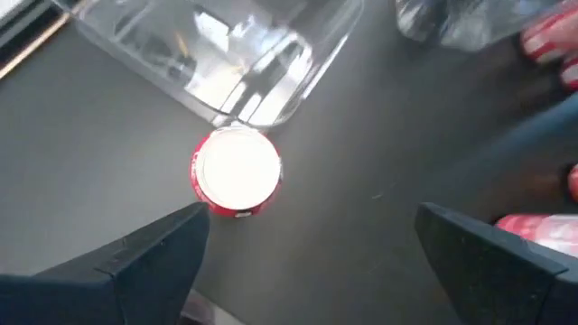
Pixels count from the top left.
### Left or right: where is the red Coca-Cola can near 236,162 relative to the jaws?
left

### How much approach distance remains between the fingertips and the red Coca-Cola can near 236,162? Give it in cm. Just the number.
8.4

